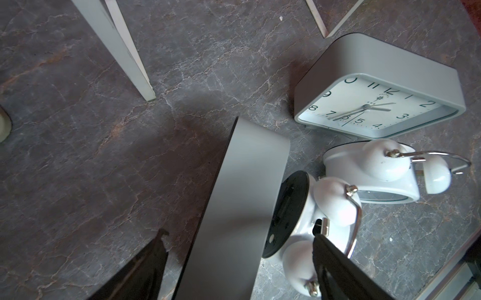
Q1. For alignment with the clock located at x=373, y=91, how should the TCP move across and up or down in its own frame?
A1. Go 13.8 centimeters right and 5.9 centimeters up.

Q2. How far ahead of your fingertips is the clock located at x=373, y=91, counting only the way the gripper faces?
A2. Still 11.7 centimeters.

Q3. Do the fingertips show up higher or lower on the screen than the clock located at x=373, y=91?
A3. In the image, the fingertips appear lower than the clock located at x=373, y=91.

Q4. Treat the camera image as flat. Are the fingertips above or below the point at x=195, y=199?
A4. In the camera image, the fingertips are below the point at x=195, y=199.

